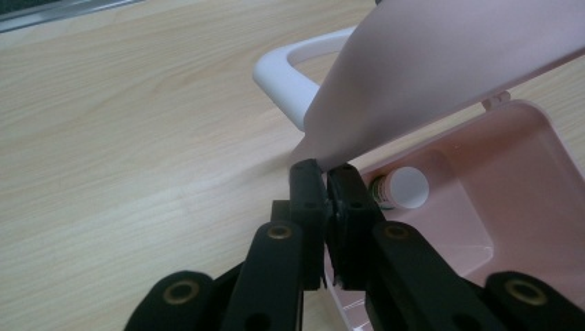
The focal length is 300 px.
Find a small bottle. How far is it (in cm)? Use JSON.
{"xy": [403, 188], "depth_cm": 28.1}
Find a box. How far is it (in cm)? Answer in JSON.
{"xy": [524, 179], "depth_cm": 27.6}
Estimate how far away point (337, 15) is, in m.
0.377
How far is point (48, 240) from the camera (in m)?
0.286
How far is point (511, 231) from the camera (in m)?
0.311
